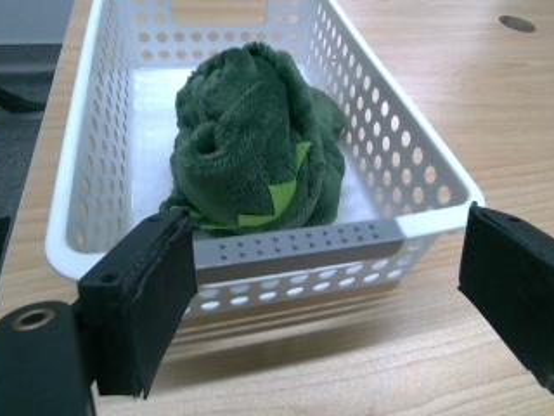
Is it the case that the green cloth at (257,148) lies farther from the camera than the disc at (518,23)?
no
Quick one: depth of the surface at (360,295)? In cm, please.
Roughly 21.0 centimeters.
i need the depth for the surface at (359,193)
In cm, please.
It's about 25.5 centimeters away.
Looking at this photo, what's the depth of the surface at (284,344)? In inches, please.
I'd estimate 7.5 inches.
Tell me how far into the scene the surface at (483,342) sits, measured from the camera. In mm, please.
About 197 millimeters.
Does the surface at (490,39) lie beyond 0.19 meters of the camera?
yes
